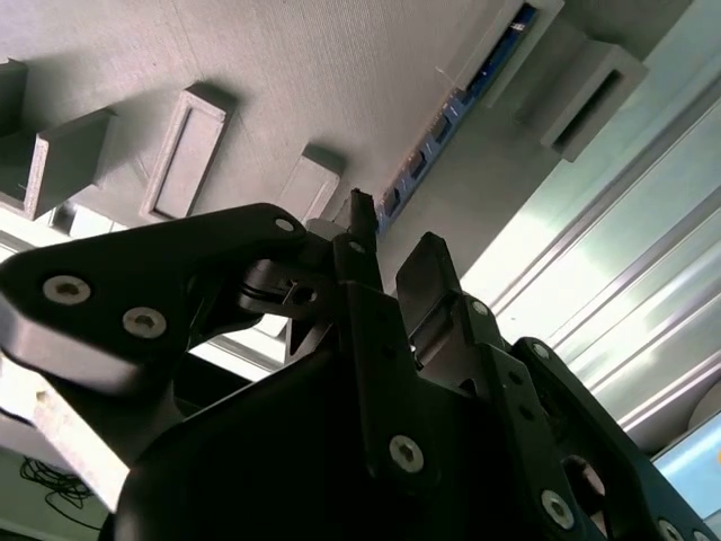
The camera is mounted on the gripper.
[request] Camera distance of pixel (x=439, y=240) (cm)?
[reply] 14.7 cm
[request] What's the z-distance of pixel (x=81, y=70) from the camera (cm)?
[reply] 16.4 cm
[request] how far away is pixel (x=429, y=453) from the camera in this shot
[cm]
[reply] 6.7 cm
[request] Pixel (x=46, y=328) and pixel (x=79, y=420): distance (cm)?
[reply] 1.4 cm
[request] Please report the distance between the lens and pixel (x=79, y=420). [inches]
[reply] 2.4 in
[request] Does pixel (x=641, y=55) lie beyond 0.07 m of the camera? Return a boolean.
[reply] true
